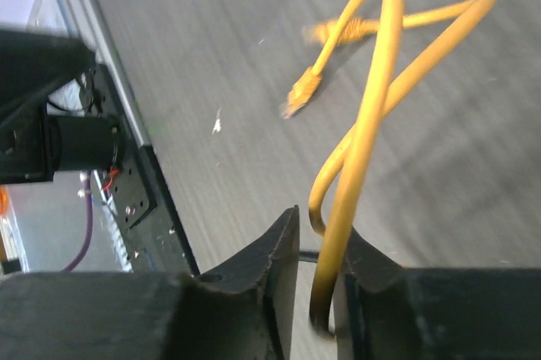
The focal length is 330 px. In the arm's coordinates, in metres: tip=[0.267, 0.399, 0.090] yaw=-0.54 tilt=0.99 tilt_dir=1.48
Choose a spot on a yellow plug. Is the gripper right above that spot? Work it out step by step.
Yellow plug: at (303, 90)
Where the gripper would land: (376, 203)
Error right in the image ≈ -0.053 m
Error up in the image ≈ 0.078 m
Image right, in the arm's axes = (cos(yaw), sin(yaw)) = (cos(-0.54), sin(-0.54)) = (0.858, -0.514)
Image up, in the arm's axes = (-sin(yaw), cos(yaw)) = (0.514, 0.858)
Move = error right × image right + error up × image up = -0.053 × (0.858, -0.514) + 0.078 × (0.514, 0.858) = (-0.005, 0.094) m
New position = tip + move = (0.267, 0.399) + (-0.005, 0.094) = (0.262, 0.493) m
Length of the move = √((-0.005)² + 0.094²) = 0.094 m
Lined up (within 0.02 m)? 0.094 ≥ 0.02, so no
